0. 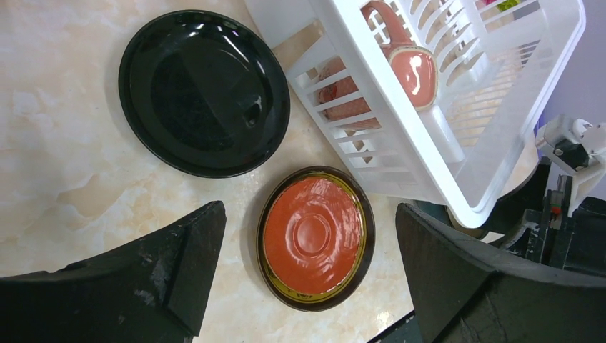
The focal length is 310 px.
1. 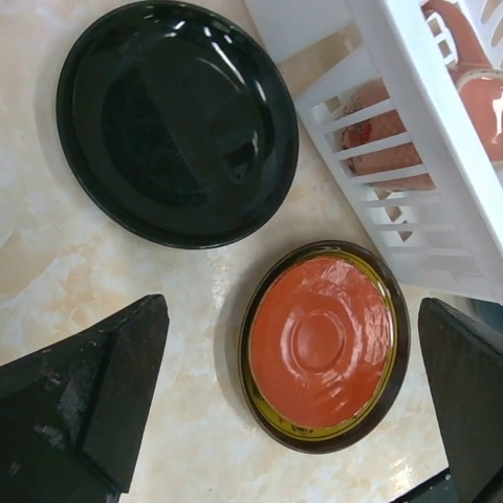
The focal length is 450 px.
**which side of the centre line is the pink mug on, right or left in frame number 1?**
right

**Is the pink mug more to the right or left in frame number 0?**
right

